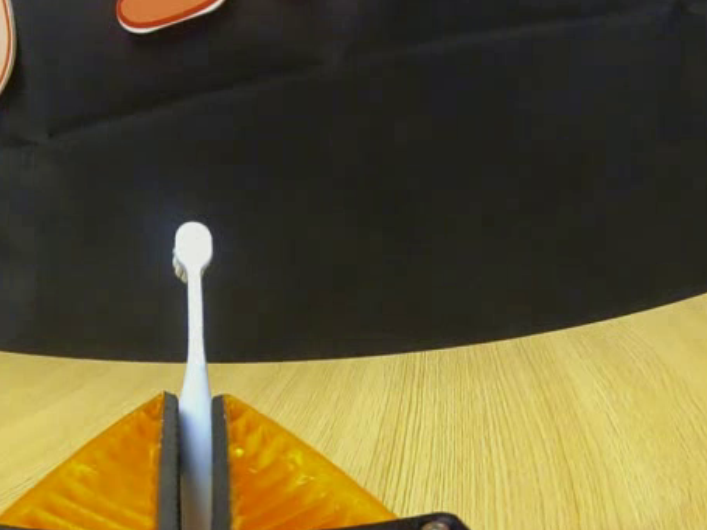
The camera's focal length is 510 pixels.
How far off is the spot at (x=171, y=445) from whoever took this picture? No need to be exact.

12 cm.

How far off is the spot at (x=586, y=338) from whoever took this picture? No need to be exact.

43 cm.

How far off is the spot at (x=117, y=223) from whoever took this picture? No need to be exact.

46 cm.

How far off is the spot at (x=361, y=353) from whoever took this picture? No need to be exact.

50 cm.

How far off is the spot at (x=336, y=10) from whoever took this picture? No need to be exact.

35 cm.

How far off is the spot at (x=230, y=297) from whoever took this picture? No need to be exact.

49 cm.

